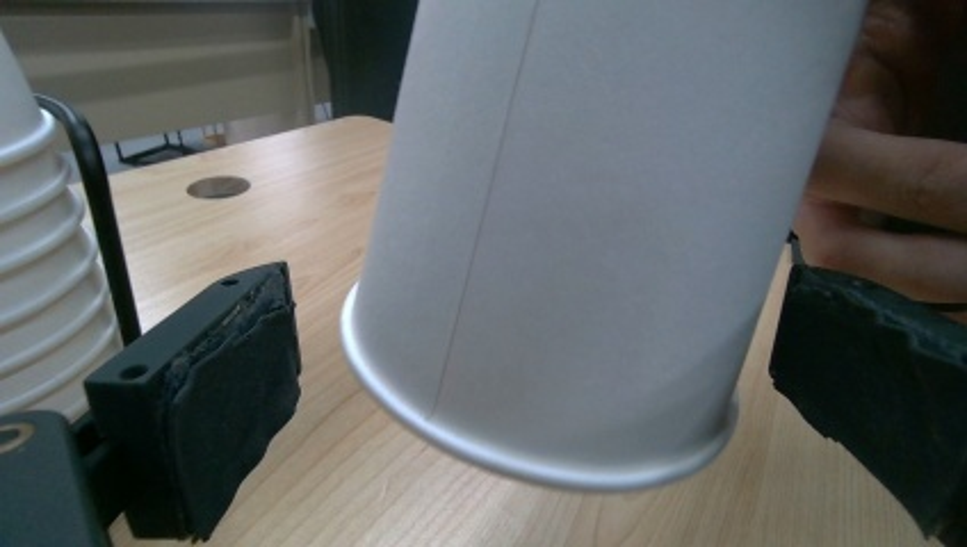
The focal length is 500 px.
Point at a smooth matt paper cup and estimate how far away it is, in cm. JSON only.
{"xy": [591, 229], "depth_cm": 7.6}
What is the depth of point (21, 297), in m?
0.14
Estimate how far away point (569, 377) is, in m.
0.08
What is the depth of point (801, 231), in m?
0.14
